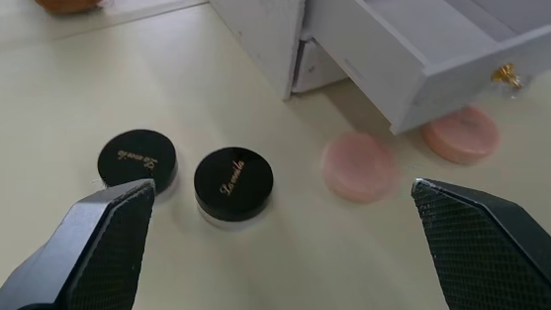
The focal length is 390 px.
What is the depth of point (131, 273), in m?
0.082
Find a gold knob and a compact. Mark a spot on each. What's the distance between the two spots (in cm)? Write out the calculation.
Gold knob: at (504, 75), depth: about 23.9 cm
Compact: at (233, 179), depth: about 26.3 cm
Offset in the image plane: about 18.1 cm
Depth offset = 26.3 - 23.9 = 2.4 cm
Straight-line distance = sqrt(offset in the image plane^2 + depth offset^2) = sqrt(18.1^2 + 2.4^2) = 18.3 cm
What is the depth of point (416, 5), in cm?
30.2
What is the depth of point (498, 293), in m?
0.069
